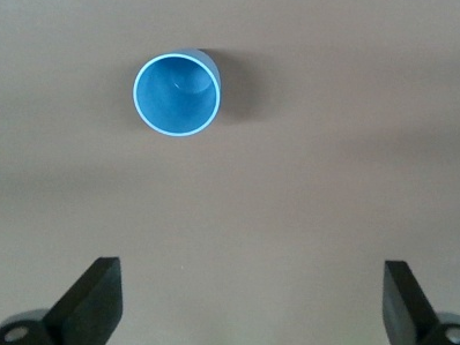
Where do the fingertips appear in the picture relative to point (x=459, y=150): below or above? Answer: In the picture, the fingertips are below point (x=459, y=150).
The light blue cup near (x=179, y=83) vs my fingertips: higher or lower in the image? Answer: The light blue cup near (x=179, y=83) is higher in the image.
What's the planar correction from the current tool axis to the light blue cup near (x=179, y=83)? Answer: In the plane perpendicular to the gripper's axis, the tool must move to align with the light blue cup near (x=179, y=83) by 0.104 m left and 0.049 m up.
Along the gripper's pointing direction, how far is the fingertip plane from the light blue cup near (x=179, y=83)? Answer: Counting only the direction the gripper points, the light blue cup near (x=179, y=83) is ahead of the jaw tips by 0.342 m.
